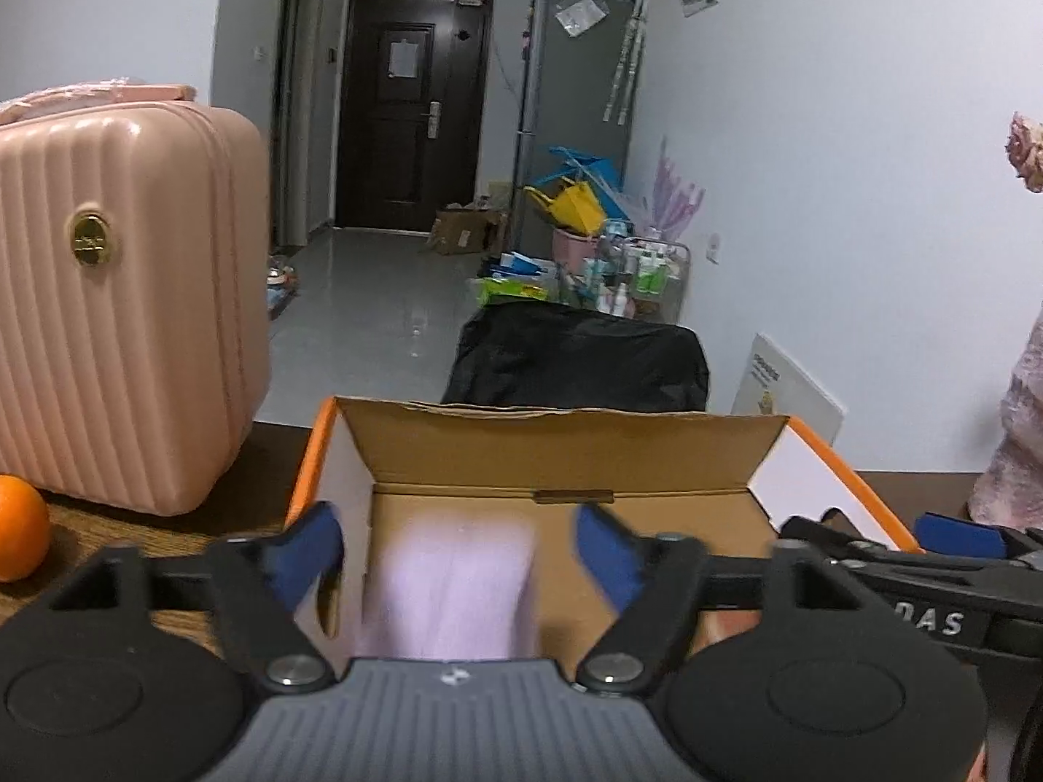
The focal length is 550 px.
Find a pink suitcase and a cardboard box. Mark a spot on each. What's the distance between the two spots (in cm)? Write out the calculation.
Pink suitcase: at (73, 315), depth ~ 21.8 cm
Cardboard box: at (461, 229), depth ~ 386.4 cm
Gap across the image ~ 106.1 cm
Depth gap = 386.4 - 21.8 = 364.6 cm
Total distance = sqrt(gap across the image**2 + depth gap**2) = sqrt(106.1**2 + 364.6**2) = 379.7 cm
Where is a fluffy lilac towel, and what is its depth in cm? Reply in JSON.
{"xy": [413, 611], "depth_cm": 21.9}
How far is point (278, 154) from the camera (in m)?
3.112
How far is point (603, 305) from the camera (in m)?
1.932
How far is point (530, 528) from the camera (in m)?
0.326
